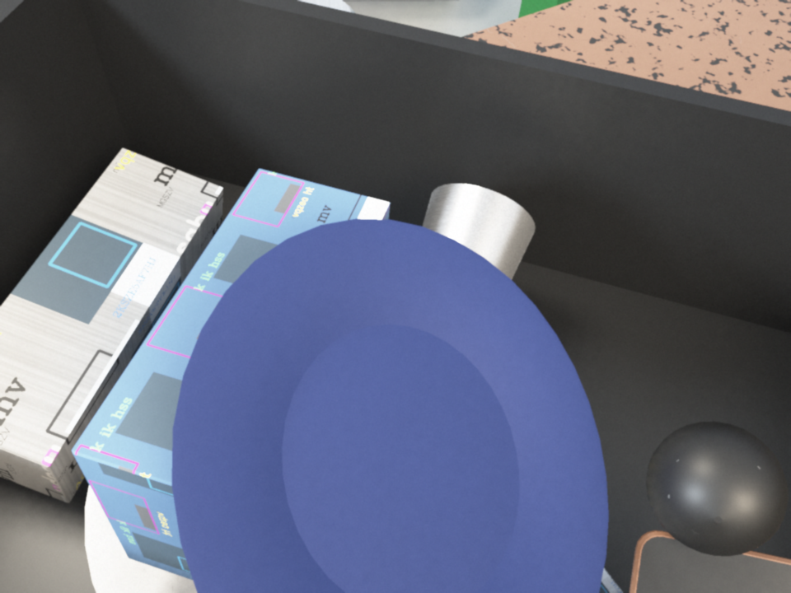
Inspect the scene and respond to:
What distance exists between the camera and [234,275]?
0.307 m

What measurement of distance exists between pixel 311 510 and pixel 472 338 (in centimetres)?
10.6

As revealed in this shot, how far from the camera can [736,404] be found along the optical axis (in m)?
0.482

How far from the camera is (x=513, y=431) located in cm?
31.8

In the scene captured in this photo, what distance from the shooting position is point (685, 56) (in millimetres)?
699

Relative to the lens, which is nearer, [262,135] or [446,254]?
[446,254]

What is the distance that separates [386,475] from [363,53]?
10.59 inches

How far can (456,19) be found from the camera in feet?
6.233

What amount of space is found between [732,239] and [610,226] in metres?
0.075

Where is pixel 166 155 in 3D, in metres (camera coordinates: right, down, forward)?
(-0.180, -0.111, 0.574)

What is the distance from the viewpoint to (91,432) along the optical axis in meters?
0.255

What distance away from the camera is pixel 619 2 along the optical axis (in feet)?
2.445

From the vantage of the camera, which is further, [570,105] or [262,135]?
[262,135]

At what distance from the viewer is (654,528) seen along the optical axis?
1.419 feet

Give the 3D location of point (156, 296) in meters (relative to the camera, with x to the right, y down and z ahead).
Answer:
(-0.143, 0.000, 0.437)

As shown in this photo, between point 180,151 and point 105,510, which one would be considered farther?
point 180,151

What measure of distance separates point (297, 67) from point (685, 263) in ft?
0.942
